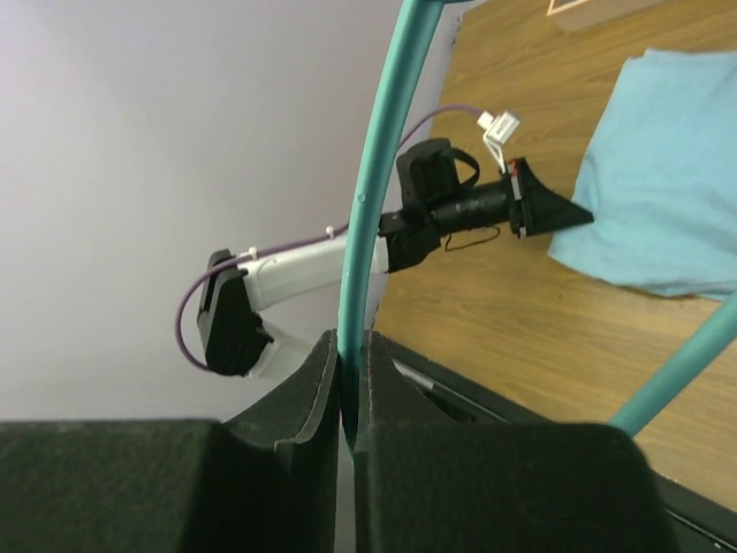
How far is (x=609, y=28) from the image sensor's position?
2.069 feet

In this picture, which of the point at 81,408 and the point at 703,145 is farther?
the point at 81,408

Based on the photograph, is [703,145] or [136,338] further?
[136,338]

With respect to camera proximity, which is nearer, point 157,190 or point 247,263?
point 247,263

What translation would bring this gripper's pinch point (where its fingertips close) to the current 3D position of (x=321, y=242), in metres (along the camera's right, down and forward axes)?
(-0.054, -0.064, 0.400)

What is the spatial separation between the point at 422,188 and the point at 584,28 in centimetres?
38.2

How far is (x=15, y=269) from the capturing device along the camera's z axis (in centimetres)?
68.3

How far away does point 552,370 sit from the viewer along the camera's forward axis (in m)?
0.585

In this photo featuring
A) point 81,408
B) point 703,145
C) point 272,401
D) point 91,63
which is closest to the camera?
point 272,401

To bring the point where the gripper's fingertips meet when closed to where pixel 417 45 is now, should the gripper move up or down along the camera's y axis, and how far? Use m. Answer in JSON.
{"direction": "up", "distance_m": 0.064}

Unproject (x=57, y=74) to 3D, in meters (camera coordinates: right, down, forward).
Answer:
(-0.472, -0.307, 0.670)

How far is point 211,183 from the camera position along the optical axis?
801mm

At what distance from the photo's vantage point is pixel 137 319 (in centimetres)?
77.8

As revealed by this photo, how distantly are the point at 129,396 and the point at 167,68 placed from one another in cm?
56.6

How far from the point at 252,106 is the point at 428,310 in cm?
48.8

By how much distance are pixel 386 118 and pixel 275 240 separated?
2.640 ft

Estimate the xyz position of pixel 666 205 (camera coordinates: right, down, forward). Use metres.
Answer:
(0.319, -0.079, 0.484)

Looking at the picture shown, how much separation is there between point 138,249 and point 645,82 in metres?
0.777

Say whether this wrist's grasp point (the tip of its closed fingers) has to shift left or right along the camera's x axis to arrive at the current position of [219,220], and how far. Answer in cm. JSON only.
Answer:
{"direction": "left", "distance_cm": 27.0}

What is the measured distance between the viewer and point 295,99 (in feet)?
2.792

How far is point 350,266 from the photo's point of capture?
11.2cm

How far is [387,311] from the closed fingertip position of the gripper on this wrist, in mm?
788

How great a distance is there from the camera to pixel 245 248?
2.790ft

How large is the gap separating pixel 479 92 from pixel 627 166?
39.3 centimetres

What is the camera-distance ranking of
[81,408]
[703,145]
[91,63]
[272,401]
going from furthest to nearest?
[81,408] > [91,63] > [703,145] > [272,401]

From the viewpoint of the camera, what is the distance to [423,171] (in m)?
0.550

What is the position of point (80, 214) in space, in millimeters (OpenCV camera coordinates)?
(-464, -102, 712)
